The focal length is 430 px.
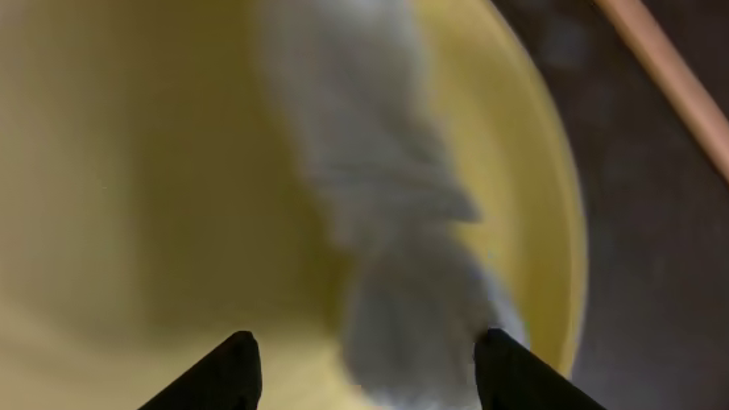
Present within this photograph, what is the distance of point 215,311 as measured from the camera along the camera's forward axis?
117 mm

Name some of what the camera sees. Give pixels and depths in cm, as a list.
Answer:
- paper (386, 227): 11.2 cm

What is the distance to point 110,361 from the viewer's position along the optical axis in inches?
4.62

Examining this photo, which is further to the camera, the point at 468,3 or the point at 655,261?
the point at 655,261

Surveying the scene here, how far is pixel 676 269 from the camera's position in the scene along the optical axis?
125mm

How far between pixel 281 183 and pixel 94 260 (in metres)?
0.055

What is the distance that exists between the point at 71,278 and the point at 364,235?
0.080 meters

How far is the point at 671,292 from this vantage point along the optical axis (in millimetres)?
126

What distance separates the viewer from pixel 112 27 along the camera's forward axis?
0.348 feet

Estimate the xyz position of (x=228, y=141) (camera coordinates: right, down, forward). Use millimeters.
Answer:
(-36, -17, 113)

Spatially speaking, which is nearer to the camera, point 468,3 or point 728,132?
point 468,3

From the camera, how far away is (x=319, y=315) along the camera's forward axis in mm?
118

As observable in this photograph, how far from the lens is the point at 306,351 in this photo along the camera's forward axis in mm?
119

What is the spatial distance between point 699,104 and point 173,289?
155mm

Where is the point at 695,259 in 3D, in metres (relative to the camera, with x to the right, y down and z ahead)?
(0.098, 0.016, 0.125)

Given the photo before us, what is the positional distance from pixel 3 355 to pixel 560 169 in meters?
0.155

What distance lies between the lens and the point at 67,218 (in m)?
0.112
